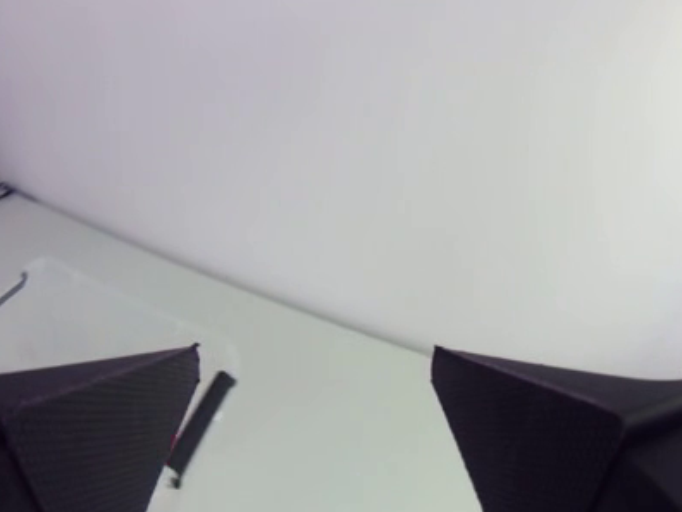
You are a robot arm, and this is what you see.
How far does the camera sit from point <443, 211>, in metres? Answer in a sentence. Point <443, 211> sits 0.546m from the camera.
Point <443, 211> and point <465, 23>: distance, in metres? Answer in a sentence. Point <443, 211> and point <465, 23> are 0.263m apart.
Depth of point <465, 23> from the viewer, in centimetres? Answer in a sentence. From the viewpoint of this photo, point <465, 23> is 41.0cm away.
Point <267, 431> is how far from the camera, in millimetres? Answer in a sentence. From the lens, point <267, 431> is about 471mm away.
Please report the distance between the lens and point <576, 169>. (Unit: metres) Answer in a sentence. Point <576, 169> is at a depth of 0.467m.
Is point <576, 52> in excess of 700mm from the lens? nope
